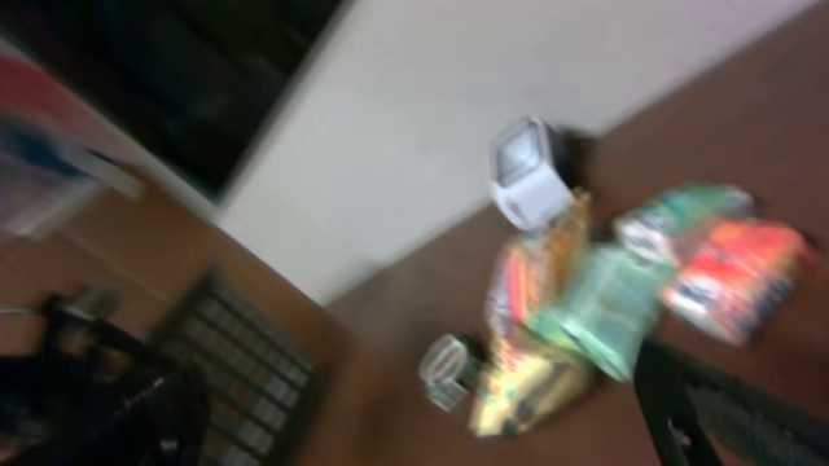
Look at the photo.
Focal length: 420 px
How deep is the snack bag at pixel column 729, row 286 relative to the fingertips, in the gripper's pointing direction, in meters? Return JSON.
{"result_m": 0.141}

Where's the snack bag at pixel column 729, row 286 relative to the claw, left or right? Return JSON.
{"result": "right"}

